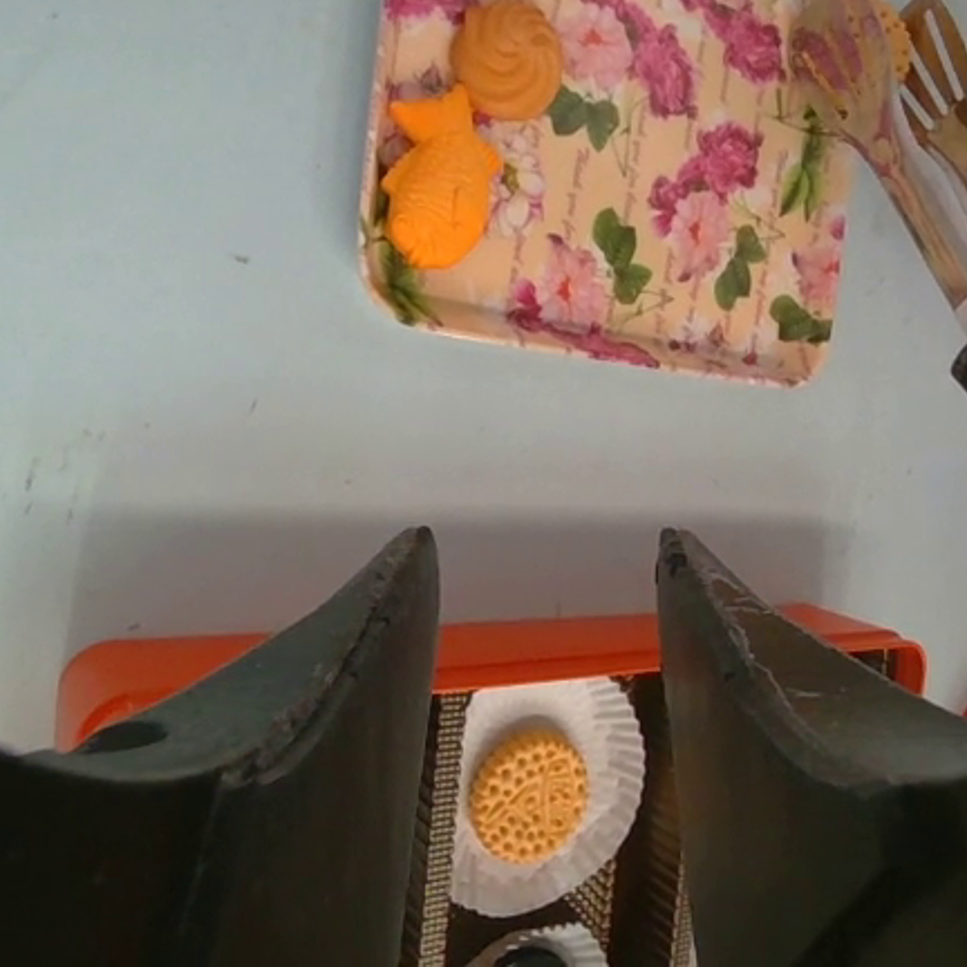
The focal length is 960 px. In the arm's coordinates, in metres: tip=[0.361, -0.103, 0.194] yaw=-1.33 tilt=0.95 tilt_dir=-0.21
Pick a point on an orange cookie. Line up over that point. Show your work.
Orange cookie: pixel (527, 786)
Spot straight below the gripper: (246, 460)
Error right in the picture ≈ 0.095 m
Error up in the picture ≈ -0.123 m
Picture right, in the arm's axes = (cos(yaw), sin(yaw)) = (cos(-1.33), sin(-1.33)) = (0.238, -0.971)
Picture up, in the arm's axes = (-sin(yaw), cos(yaw)) = (0.971, 0.238)
Move = error right × picture right + error up × picture up = 0.095 × (0.238, -0.971) + (-0.123) × (0.971, 0.238) = (-0.097, -0.122) m
Goal = tip + move = (0.361, -0.103) + (-0.097, -0.122) = (0.264, -0.225) m
Length of the move = √((-0.097)² + (-0.122)²) = 0.156 m
Lined up before the move (within 0.02 m)? 0.156 ≥ 0.02, so no
